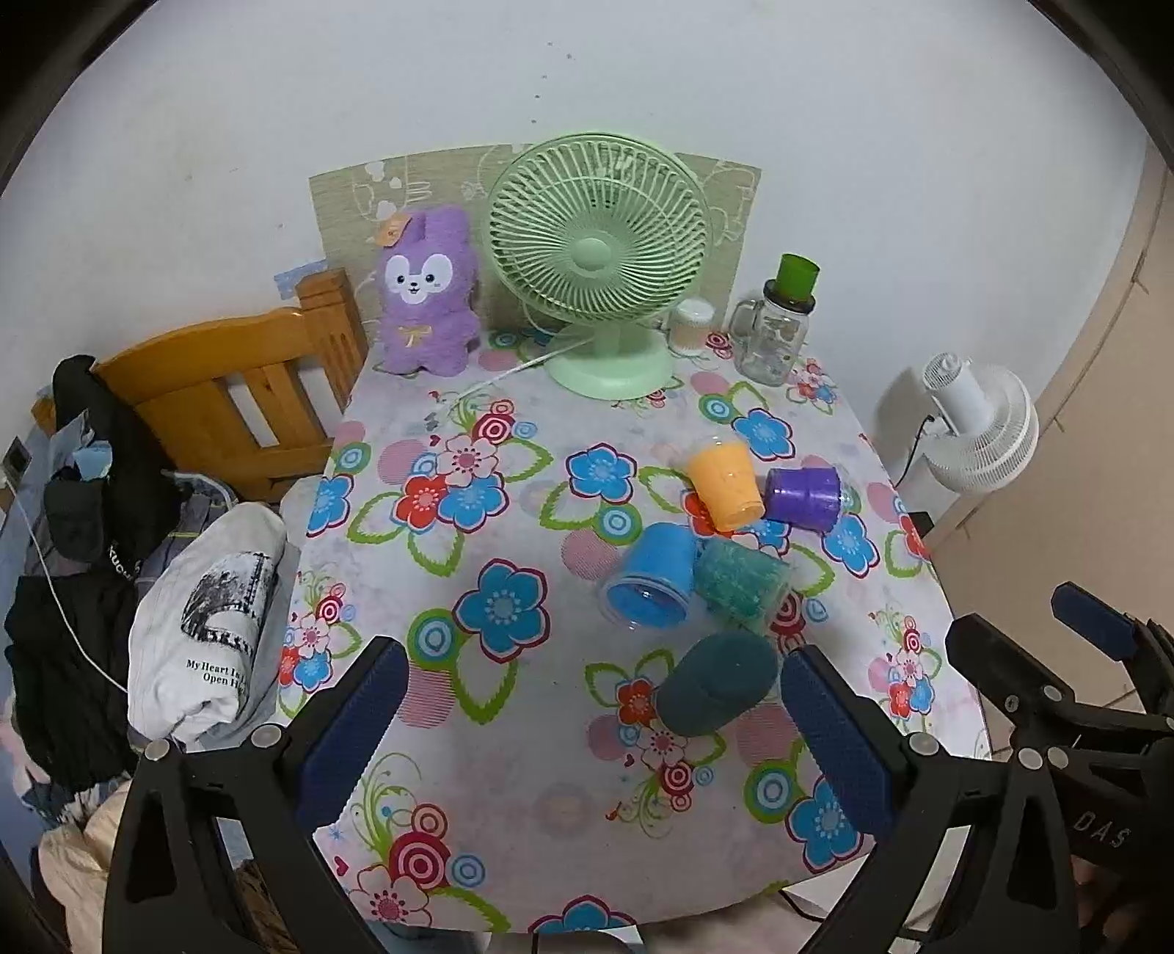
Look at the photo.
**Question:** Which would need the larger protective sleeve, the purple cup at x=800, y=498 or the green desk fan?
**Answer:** the green desk fan

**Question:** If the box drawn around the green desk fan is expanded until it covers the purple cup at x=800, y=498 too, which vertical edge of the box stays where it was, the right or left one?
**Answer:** left

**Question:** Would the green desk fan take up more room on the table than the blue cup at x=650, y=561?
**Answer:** yes

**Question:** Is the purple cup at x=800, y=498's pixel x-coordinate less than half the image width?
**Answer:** no

